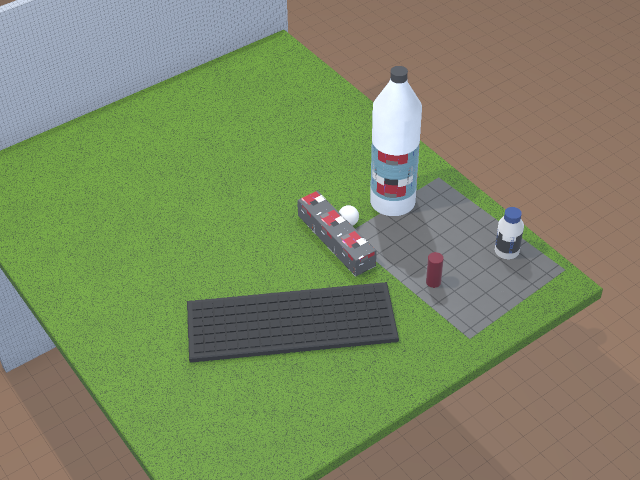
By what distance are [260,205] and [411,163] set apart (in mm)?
313

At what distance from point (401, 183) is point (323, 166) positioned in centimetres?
22.2

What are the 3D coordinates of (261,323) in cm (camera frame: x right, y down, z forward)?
(-10.1, 14.4, 184.4)

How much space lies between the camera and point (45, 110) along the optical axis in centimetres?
220.6

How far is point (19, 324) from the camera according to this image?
8.298ft

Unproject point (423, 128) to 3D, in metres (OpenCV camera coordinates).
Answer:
(0.312, -0.336, 3.219)

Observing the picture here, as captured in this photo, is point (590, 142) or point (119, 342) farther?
point (590, 142)

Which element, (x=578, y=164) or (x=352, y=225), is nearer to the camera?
(x=352, y=225)

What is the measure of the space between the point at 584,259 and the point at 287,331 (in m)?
1.26

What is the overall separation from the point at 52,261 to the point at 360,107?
73.0 cm

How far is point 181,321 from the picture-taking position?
73.67 inches

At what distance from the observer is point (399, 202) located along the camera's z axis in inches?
79.56

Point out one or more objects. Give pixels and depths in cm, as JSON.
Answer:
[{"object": "ball", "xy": [350, 214], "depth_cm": 200.0}]

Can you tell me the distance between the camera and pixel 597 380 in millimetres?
2560

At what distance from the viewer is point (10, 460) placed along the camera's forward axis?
242.7cm

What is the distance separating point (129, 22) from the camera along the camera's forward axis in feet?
7.23

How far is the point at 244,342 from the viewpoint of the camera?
1815 mm

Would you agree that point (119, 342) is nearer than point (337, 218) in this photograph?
Yes
